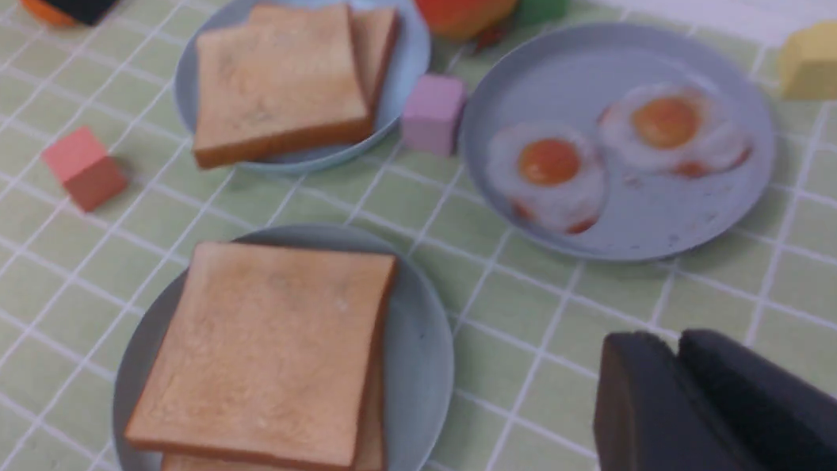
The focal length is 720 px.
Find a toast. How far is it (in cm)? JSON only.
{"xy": [281, 95], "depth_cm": 48.2}
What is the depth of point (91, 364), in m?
0.429
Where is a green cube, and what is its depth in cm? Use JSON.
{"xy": [541, 8], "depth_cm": 52.1}
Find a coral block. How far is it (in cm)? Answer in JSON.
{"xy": [84, 166], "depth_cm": 47.2}
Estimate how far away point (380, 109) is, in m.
0.502
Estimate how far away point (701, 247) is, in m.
0.420
